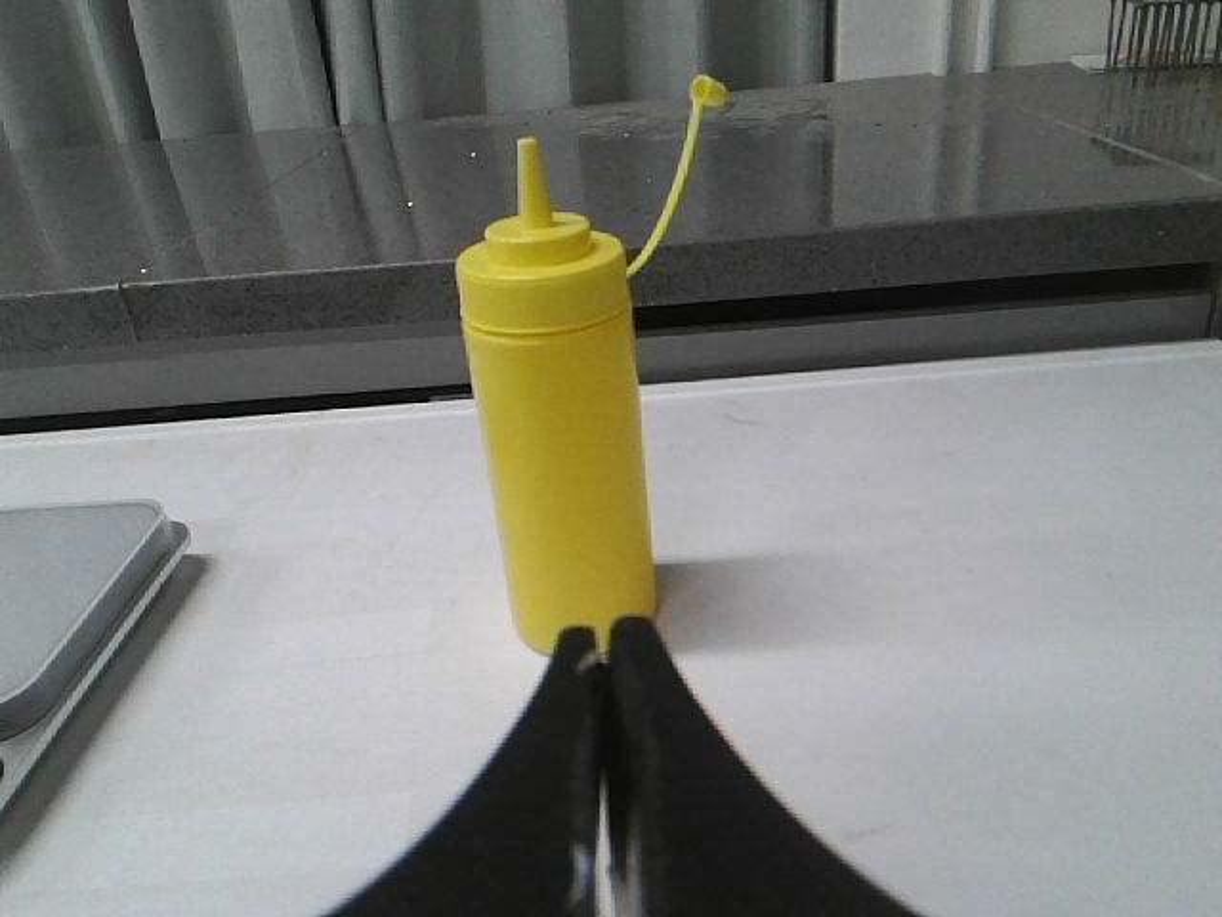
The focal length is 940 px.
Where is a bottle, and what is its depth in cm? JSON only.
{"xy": [548, 335], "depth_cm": 32.8}
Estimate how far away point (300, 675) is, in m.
0.401
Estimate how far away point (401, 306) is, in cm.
60.8
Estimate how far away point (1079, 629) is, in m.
0.387
